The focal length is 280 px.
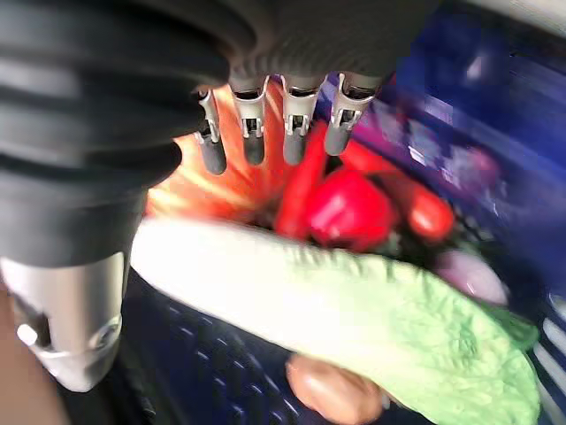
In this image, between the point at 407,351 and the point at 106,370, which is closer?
the point at 106,370

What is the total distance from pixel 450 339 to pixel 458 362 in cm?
1.3

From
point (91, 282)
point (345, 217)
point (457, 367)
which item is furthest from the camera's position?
point (345, 217)

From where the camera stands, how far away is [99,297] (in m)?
0.063

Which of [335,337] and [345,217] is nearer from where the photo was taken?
[335,337]

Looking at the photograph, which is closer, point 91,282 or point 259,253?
point 91,282

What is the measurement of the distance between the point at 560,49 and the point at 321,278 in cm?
14.9

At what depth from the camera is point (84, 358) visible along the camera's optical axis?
0.225 feet

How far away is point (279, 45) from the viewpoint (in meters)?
0.067

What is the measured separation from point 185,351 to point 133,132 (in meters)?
0.259

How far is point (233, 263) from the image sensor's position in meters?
0.212

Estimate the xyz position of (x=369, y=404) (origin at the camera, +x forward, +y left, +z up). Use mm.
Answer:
(271, -97, -170)

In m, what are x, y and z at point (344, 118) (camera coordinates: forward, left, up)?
(0.137, -0.037, 0.052)

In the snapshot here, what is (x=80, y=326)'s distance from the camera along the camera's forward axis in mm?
64

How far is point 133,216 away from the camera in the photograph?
6.1 cm

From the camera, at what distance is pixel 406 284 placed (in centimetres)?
17.6

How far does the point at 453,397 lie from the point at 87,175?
0.686ft

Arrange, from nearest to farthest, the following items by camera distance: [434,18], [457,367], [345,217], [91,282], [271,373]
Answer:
1. [91,282]
2. [434,18]
3. [457,367]
4. [345,217]
5. [271,373]

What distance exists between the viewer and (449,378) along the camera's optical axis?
0.163 metres

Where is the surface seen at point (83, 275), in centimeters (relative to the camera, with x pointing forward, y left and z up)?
(5.8, 3.7, -1.0)

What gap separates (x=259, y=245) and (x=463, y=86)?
0.148 m

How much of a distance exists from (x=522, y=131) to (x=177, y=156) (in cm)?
15.0

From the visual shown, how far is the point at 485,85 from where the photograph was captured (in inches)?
4.89
